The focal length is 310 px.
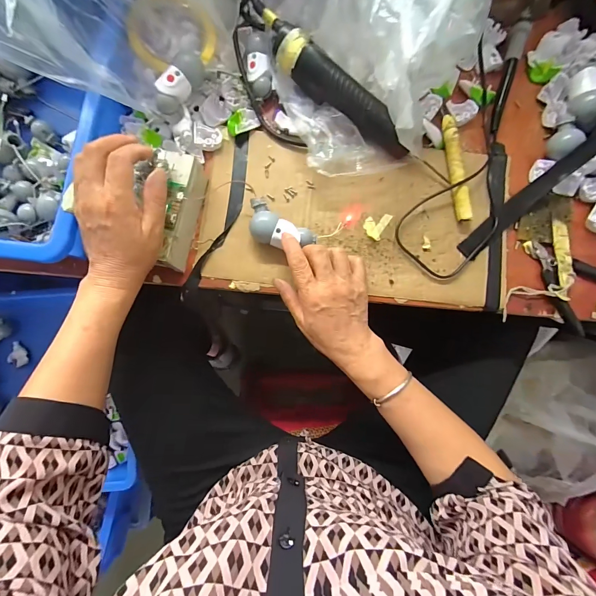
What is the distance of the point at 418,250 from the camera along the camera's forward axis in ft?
1.228

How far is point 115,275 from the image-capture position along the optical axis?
0.965 feet

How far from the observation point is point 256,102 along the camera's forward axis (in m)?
0.391

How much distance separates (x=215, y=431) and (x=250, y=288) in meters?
0.240

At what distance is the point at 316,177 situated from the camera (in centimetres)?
38.8

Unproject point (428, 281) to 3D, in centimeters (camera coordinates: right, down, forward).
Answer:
(15.5, -1.9, 37.2)

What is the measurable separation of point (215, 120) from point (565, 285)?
0.462 meters

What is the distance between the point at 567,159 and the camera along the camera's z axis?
0.356 meters

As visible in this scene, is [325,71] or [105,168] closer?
[105,168]

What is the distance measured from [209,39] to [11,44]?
0.215 m

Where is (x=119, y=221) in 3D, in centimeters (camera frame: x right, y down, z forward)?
(-15.8, -6.7, 27.7)

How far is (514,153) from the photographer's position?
39.4cm

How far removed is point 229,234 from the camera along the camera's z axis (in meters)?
0.375

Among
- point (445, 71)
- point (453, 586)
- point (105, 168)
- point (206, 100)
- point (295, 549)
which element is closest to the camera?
point (453, 586)

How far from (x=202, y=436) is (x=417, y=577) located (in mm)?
344

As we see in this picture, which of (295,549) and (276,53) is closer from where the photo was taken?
(295,549)

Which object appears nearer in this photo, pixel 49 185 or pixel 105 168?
pixel 105 168

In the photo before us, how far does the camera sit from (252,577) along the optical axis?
0.668 feet

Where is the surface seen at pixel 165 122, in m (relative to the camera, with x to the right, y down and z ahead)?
(-0.161, -0.212, 0.378)

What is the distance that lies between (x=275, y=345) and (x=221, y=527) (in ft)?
2.560

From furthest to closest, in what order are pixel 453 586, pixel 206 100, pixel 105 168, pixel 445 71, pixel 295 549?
pixel 206 100 > pixel 445 71 > pixel 105 168 > pixel 295 549 > pixel 453 586

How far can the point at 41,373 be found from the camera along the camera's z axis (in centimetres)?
27.6

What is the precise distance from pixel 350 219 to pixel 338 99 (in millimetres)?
137
